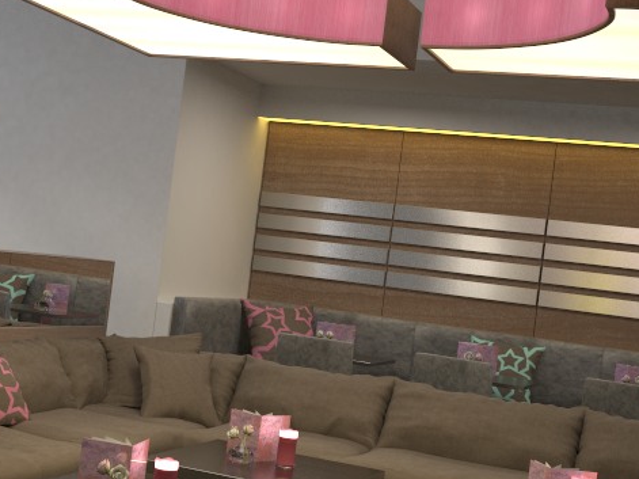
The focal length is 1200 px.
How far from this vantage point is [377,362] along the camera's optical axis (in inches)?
245

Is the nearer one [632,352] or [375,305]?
[632,352]

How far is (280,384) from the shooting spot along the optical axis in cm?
519

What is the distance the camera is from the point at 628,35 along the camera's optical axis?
369cm

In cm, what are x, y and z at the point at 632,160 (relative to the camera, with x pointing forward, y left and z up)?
(690, -175, 44)

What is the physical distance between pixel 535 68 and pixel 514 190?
2.75m

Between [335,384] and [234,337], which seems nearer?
[335,384]

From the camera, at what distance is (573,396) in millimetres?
6745

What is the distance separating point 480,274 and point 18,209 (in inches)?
106

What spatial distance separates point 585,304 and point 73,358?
10.4ft

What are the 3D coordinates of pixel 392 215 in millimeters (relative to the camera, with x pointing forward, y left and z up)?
(7313, -437, 147)

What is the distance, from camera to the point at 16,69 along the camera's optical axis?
22.1 feet

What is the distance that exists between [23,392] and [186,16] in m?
1.57

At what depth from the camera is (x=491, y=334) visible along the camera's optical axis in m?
6.93

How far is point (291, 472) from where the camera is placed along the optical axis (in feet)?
13.1

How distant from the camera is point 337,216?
7.43m

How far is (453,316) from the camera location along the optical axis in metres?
7.16

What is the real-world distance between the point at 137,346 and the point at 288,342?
1.00 meters

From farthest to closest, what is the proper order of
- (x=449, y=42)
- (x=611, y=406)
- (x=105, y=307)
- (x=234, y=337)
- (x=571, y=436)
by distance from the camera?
(x=234, y=337) → (x=105, y=307) → (x=611, y=406) → (x=571, y=436) → (x=449, y=42)

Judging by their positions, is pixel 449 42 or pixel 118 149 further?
pixel 118 149

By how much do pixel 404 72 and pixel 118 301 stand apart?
6.44 ft

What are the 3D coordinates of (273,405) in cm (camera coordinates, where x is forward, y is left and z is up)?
(514, 20, -71)

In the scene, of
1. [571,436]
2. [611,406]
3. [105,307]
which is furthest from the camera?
[105,307]
